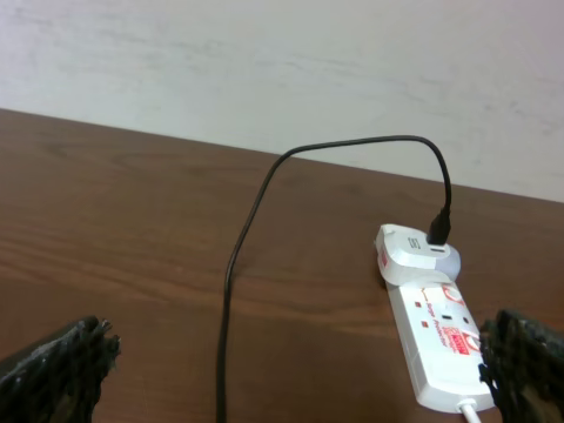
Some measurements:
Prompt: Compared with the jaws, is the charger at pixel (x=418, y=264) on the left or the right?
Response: right

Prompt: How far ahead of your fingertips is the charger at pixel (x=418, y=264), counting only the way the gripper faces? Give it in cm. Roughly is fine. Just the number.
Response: 21

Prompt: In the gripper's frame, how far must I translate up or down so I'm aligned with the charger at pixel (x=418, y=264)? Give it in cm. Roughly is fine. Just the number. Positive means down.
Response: 11

